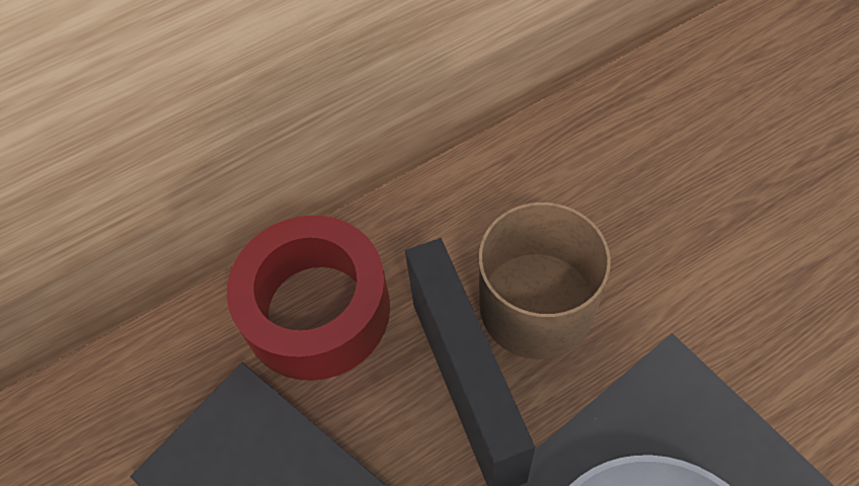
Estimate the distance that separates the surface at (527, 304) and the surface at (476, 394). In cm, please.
14
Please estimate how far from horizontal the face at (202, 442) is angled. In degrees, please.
0
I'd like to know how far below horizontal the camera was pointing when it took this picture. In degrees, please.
60
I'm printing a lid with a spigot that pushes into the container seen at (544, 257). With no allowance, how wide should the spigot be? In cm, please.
9
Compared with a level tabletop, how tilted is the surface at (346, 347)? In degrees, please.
89
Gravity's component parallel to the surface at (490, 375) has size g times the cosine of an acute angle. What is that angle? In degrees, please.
90
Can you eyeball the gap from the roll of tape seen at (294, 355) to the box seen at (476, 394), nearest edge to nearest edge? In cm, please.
2
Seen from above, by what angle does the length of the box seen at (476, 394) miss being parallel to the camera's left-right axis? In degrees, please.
69
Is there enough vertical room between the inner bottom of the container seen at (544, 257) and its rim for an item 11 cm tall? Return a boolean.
false
